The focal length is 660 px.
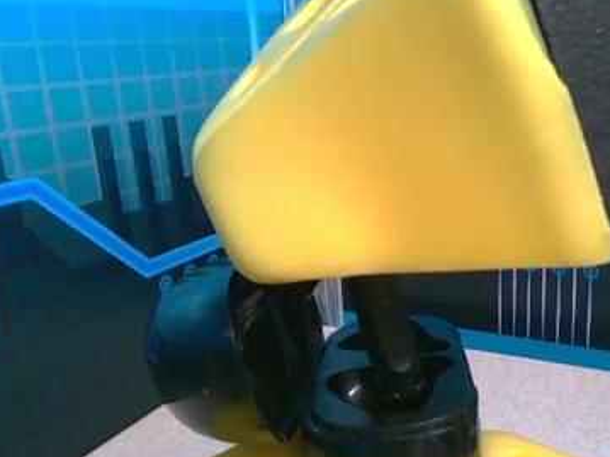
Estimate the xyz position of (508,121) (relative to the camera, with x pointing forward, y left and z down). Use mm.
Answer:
(55, -18, -9)

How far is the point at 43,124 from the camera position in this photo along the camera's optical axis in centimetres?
58.9

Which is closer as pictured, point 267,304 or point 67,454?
point 267,304

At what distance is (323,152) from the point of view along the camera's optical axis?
63mm

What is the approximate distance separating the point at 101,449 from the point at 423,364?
63.5cm

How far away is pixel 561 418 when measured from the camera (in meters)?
0.608

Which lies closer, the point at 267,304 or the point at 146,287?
the point at 267,304

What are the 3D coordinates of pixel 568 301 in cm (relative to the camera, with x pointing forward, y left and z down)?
(75.9, -31.5, 8.8)

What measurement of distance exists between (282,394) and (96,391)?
62.1cm

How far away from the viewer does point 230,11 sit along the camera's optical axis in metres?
0.767

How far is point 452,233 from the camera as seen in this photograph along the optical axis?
0.062 meters

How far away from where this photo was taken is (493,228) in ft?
0.198

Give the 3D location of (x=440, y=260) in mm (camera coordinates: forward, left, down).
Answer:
(64, -13, 3)

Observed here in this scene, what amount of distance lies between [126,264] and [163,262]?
4.8 cm

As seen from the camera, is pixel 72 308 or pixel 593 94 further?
pixel 72 308

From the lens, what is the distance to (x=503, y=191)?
0.058 meters

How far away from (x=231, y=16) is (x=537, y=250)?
0.755 m

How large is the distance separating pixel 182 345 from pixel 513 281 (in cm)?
76.9

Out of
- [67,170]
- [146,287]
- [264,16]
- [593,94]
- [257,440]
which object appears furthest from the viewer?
[264,16]

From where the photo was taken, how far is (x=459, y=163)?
59 millimetres

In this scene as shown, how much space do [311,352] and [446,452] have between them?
1.02 inches

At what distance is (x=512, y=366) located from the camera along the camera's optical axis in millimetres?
719

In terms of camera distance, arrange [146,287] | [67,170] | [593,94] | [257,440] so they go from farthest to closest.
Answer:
1. [146,287]
2. [67,170]
3. [257,440]
4. [593,94]
